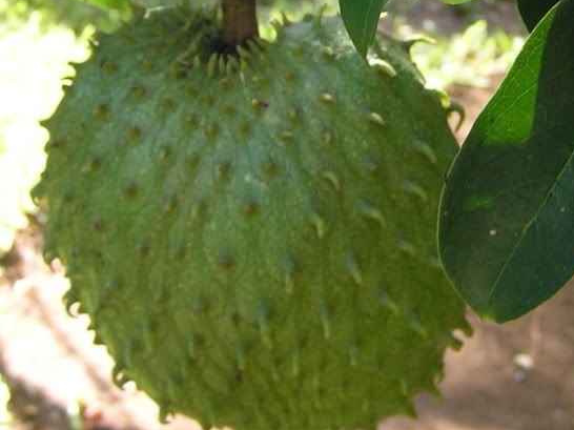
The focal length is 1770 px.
Operator: Q: distance between the soursop fruit at (255,224) and the spot at (263,129)?
Robot: 3.1 centimetres
Operator: does the camera sit more than 100 centimetres from the spot at (250,344)
Robot: No
Operator: Determine the distance from the spot at (558,148) to the spot at (250,344).
Robot: 16.0 centimetres
Operator: does the spot at (558,148) sit closer to the lens than the spot at (408,234) does
Robot: Yes
Operator: Camera distance of the soursop fruit at (255,224)?
Robot: 56.3 centimetres
Operator: what depth is the spot at (263,129) at
Robot: 57.2 centimetres
